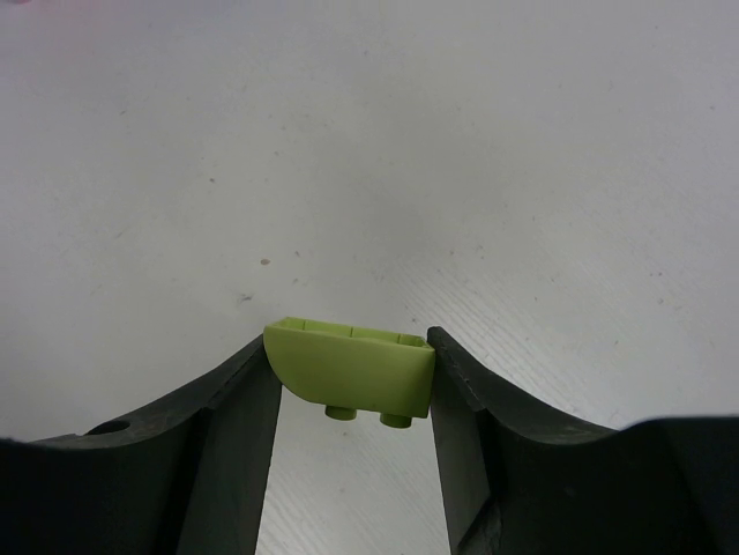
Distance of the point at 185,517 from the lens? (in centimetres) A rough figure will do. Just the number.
7
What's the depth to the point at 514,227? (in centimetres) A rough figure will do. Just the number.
32
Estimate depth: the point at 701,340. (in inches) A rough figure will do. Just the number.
12
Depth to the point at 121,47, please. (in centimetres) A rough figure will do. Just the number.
33
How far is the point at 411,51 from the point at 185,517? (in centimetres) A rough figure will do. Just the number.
35
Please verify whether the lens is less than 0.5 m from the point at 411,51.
yes
